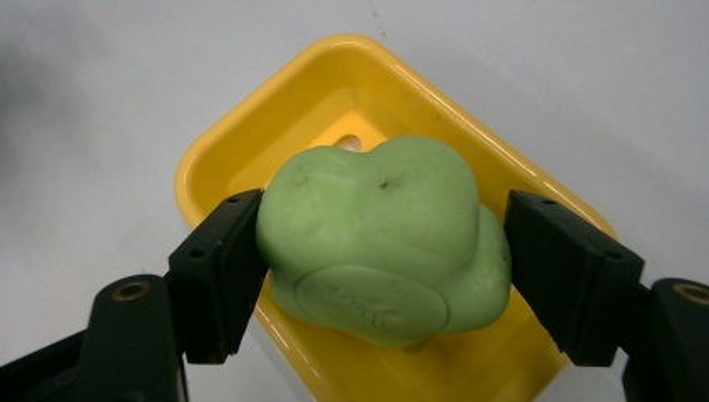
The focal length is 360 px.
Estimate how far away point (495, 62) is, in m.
0.16
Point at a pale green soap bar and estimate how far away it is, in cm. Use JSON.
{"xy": [382, 242], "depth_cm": 6.8}
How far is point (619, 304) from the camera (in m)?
0.07
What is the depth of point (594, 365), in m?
0.07
